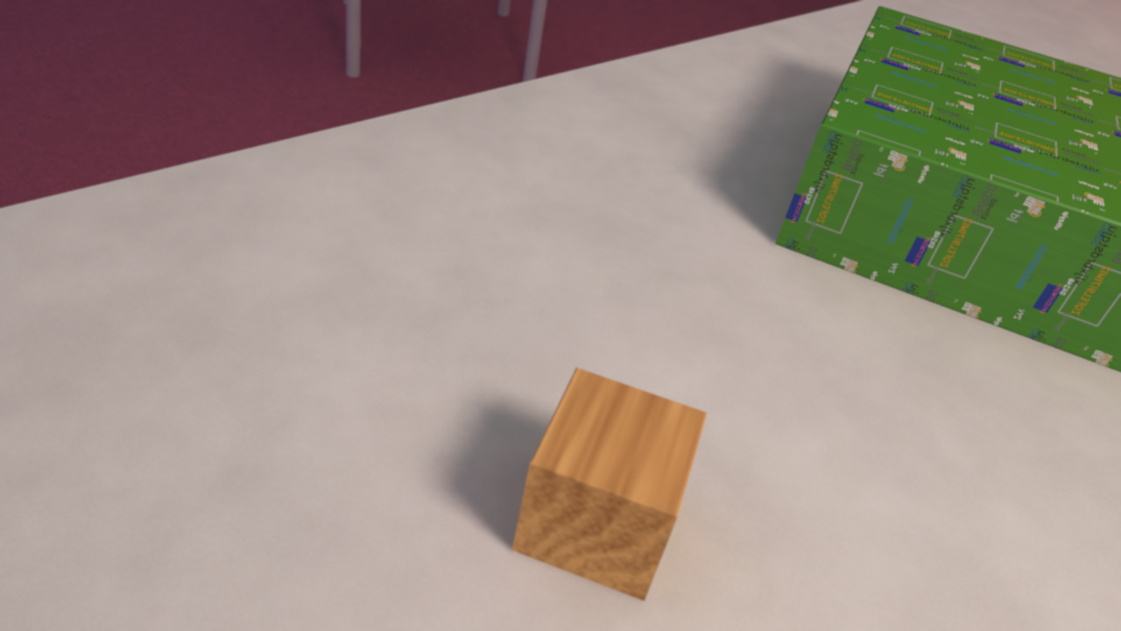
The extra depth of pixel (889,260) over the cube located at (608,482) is 148 millimeters.
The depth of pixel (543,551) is 240 millimeters.
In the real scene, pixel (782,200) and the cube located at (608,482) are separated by 238 millimeters, point to point.
